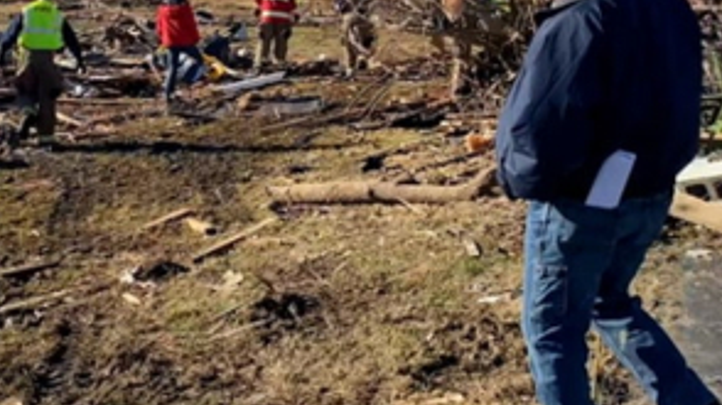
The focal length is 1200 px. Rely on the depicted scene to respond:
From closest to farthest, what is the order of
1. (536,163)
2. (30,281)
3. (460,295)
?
(536,163), (460,295), (30,281)

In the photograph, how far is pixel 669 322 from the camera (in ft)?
18.2

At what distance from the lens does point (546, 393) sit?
378cm

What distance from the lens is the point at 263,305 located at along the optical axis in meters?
6.58

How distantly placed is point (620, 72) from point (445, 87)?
10049mm

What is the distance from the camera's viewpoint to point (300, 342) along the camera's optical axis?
6.04 m

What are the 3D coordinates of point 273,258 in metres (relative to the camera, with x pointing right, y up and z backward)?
(-0.56, -0.36, -7.72)

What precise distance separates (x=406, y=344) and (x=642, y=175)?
232 centimetres

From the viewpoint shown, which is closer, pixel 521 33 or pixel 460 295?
pixel 460 295

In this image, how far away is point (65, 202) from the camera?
33.5ft

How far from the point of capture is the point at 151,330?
668 centimetres

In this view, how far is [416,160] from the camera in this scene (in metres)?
10.00

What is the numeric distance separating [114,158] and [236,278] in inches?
198

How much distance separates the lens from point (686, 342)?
530 centimetres

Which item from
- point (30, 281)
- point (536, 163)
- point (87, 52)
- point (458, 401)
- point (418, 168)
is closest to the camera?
point (536, 163)

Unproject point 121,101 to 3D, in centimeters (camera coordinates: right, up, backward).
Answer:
(-307, 129, -1527)

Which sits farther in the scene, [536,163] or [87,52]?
[87,52]

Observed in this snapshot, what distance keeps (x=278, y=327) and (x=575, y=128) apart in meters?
3.15

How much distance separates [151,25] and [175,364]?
16352 mm

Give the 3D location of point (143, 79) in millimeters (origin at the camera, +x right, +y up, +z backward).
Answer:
(-2968, 1676, -16257)

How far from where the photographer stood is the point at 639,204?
3641 millimetres

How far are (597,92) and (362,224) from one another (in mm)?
4865

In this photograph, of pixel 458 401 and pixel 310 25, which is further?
pixel 310 25
